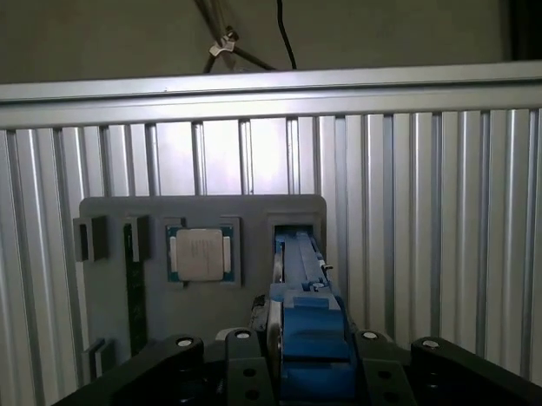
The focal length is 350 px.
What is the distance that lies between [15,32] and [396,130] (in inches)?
53.07

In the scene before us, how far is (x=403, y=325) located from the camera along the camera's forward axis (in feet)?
0.963

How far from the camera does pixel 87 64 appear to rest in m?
1.100

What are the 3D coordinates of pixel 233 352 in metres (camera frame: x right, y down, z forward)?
(-0.011, 0.044, 0.100)

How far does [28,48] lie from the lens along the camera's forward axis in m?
1.114

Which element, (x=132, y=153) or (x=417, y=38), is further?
(x=417, y=38)

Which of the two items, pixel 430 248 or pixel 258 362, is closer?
pixel 258 362

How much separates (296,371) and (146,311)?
0.219m

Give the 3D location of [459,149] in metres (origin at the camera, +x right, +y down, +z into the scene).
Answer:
(0.158, -0.045, 0.288)

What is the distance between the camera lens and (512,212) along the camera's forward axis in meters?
0.289

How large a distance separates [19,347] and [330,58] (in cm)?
104.6

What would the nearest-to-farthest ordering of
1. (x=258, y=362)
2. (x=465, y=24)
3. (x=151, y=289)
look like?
(x=258, y=362) → (x=151, y=289) → (x=465, y=24)

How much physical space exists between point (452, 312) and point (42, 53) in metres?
1.344

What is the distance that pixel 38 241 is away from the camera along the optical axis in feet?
0.958

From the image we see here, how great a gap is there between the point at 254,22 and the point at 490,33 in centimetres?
72.7

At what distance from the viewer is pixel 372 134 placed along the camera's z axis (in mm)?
286

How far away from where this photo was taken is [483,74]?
0.922 ft

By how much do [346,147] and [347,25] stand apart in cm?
94.4

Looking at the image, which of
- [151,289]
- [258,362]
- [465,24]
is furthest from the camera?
[465,24]

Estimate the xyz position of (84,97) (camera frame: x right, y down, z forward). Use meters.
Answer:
(-0.155, -0.088, 0.284)

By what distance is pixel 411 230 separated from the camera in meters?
0.291

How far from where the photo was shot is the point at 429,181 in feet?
0.945

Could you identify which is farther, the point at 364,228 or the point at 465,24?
the point at 465,24
